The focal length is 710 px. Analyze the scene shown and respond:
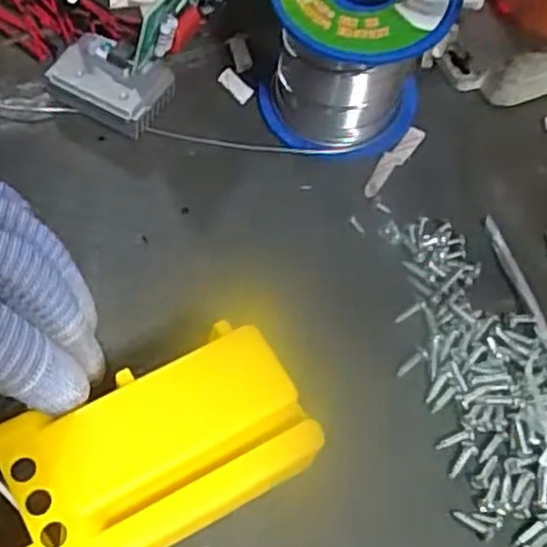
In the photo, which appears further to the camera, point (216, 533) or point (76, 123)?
point (76, 123)

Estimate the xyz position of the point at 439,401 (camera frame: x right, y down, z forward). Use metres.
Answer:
(0.058, 0.046, 0.260)

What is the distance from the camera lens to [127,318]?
256 millimetres

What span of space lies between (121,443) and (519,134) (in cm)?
22.5

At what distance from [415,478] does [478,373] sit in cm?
4.5

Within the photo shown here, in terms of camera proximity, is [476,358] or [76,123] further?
[76,123]

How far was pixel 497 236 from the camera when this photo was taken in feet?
0.969

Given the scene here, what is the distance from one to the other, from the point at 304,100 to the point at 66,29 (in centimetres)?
11.4

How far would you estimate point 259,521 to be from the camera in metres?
0.232

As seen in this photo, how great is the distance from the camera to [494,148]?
0.320 metres

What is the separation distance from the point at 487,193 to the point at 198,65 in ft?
0.440

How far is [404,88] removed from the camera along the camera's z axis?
0.974 feet

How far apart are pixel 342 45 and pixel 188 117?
0.262 feet

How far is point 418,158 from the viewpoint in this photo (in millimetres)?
309

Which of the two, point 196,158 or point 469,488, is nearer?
point 469,488

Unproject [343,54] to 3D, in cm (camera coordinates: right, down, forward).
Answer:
(2.3, -7.4, 25.1)

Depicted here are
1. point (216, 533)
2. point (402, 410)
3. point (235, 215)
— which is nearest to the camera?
point (216, 533)

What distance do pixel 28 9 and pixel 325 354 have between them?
20.8cm

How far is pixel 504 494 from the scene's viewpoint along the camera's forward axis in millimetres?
247

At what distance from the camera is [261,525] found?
231 mm

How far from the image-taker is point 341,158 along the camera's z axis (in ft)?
1.000

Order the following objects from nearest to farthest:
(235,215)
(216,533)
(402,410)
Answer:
(216,533)
(402,410)
(235,215)

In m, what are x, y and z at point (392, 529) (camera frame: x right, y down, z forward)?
(0.039, 0.086, 0.239)
